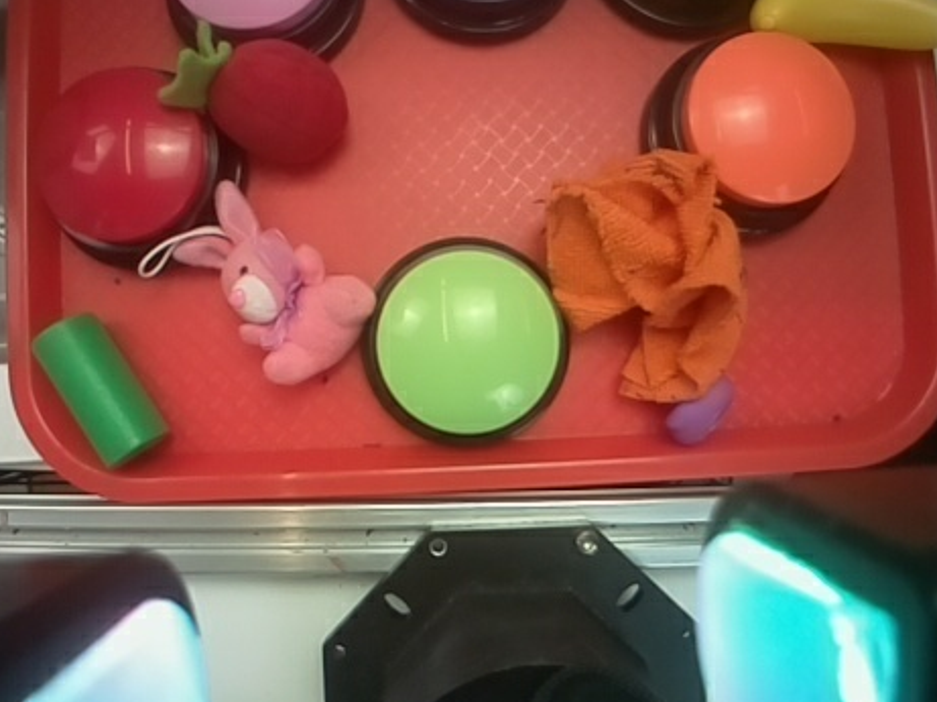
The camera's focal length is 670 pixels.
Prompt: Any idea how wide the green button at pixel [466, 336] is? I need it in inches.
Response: 3.2

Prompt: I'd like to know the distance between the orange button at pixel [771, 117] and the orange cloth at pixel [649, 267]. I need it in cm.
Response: 8.2

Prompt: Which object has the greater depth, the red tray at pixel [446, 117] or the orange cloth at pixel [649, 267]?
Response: red tray

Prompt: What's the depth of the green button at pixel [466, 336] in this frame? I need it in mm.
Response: 258

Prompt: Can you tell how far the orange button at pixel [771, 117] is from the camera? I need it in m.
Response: 0.259

